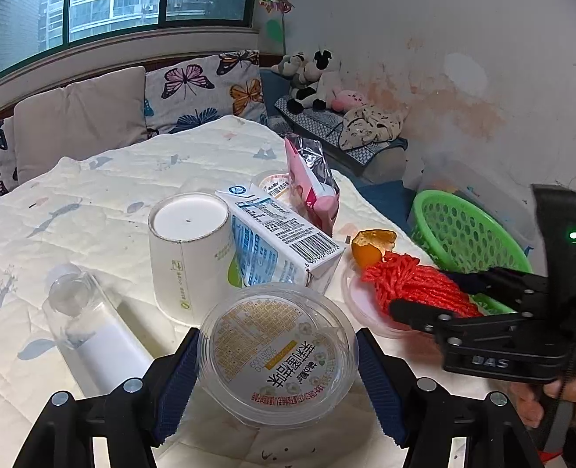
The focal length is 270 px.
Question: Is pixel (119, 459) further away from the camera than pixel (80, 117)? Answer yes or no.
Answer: no

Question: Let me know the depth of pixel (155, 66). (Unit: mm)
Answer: 867 mm

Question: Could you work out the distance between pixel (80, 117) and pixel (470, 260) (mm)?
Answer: 1260 mm

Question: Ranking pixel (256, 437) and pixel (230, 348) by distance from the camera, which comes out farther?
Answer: pixel (256, 437)

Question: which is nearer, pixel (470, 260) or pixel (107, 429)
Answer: pixel (107, 429)

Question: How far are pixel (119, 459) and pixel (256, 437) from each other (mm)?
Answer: 125 mm

